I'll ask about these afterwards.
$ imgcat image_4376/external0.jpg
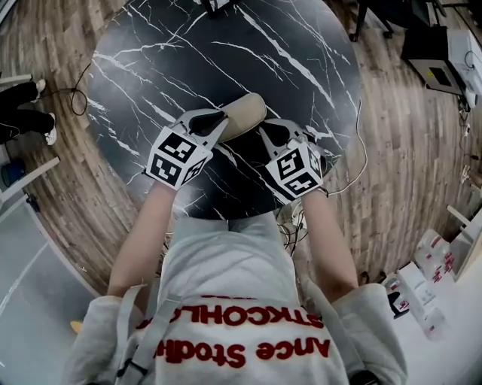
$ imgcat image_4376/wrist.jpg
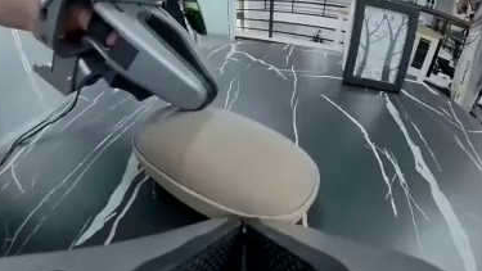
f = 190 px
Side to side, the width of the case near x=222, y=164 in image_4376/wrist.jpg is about 74 millimetres.
